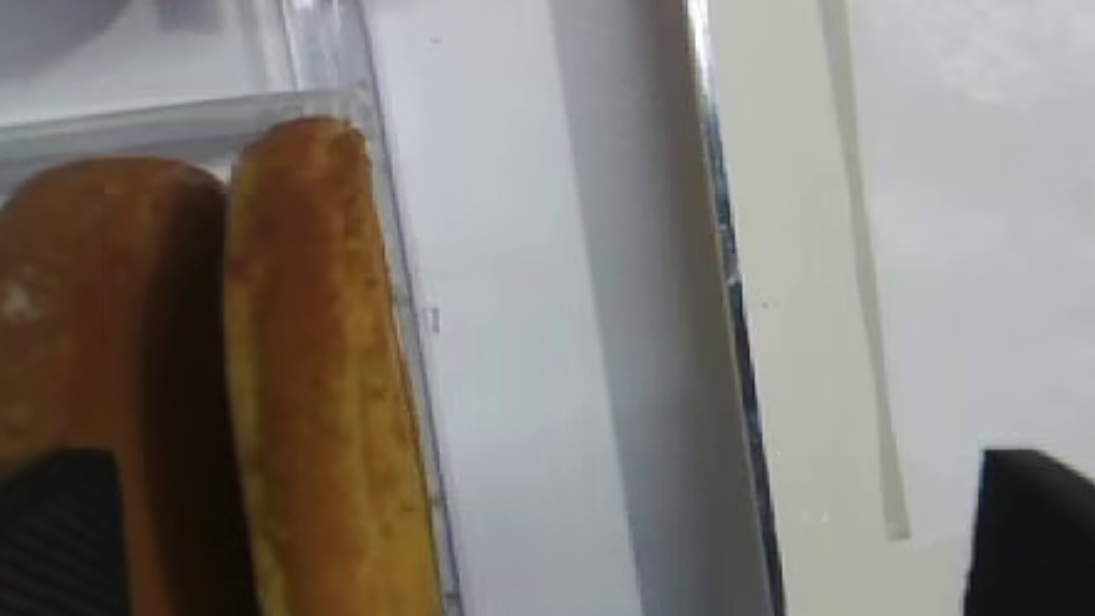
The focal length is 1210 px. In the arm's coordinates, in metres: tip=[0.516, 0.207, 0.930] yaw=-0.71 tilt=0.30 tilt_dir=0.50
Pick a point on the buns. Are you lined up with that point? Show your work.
Buns: at (331, 512)
Going straight down, the gripper lands at: (481, 345)
Error right in the picture ≈ -0.022 m
Error up in the picture ≈ 0.002 m
Picture right, in the arm's axes = (cos(yaw), sin(yaw)) = (cos(-0.71), sin(-0.71)) = (0.758, -0.652)
Picture up, in the arm's axes = (-sin(yaw), cos(yaw)) = (0.652, 0.758)
Move = error right × picture right + error up × picture up = -0.022 × (0.758, -0.652) + 0.002 × (0.652, 0.758) = (-0.015, 0.016) m
Goal = tip + move = (0.516, 0.207) + (-0.015, 0.016) = (0.501, 0.223) m
Length of the move = √((-0.015)² + 0.016²) = 0.022 m
Lined up (within 0.02 m)? 0.022 ≥ 0.02, so no
